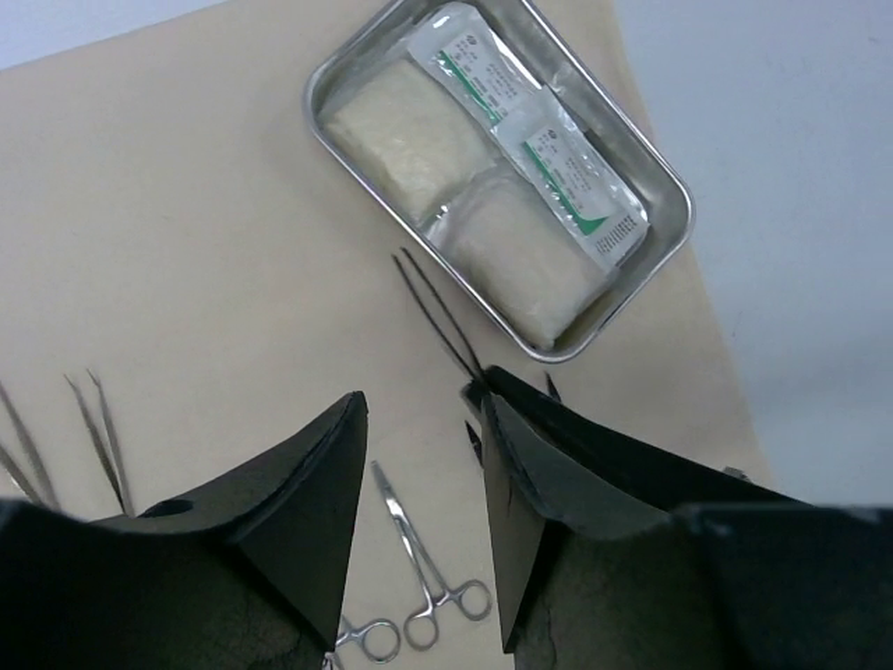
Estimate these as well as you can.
Measured at the fingertips, my distance to the cloth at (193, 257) is 0.268 metres.
Measured sideways from the fingers, the position of the scissors at (413, 545) is 0.017 metres to the left.
Measured against the claw, the packet at (537, 136) lies right.
Ignoring sideways offset, the scissors at (413, 545) are ahead of the fingertips along the gripper's pointing direction by 0.052 metres.
